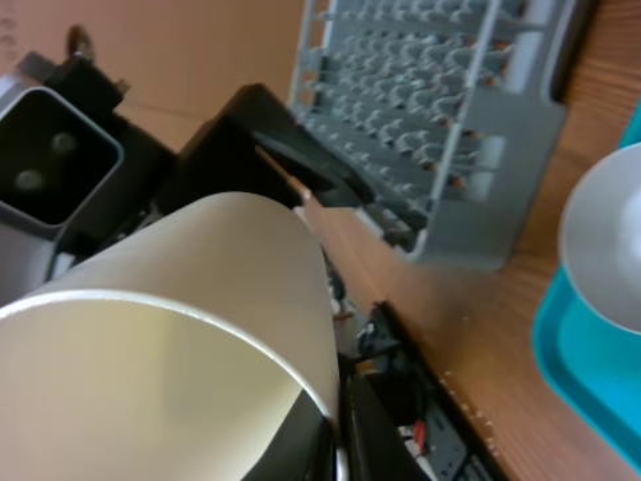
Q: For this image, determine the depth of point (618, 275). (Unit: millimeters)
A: 300
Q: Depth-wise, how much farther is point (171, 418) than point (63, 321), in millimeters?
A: 22
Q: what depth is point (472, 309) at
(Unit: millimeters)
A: 467
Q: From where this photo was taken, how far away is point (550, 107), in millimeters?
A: 362
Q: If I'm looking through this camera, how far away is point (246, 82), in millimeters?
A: 925
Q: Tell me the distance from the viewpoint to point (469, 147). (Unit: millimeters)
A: 365
